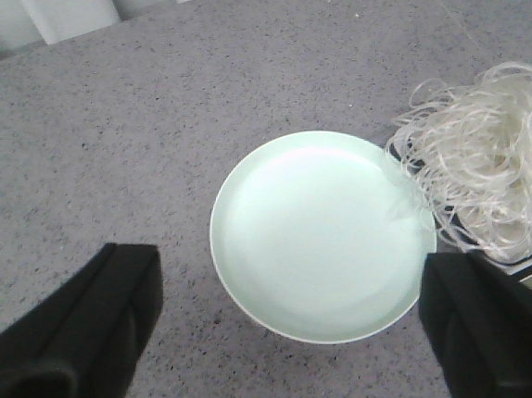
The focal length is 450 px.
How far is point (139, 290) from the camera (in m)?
0.090
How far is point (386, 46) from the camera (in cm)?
48.8
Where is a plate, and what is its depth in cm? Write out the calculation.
Pixel: (322, 231)
Edge pixels: (286, 336), (355, 136)
Span in pixels = √((355 − 286)² + (336 − 136)²) = 212 px
True span ≈ 18.1 cm
Depth = focal length × true span / span in pixels = 450 × 18.1 / 212 = 38.4 cm
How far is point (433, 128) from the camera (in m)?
0.358
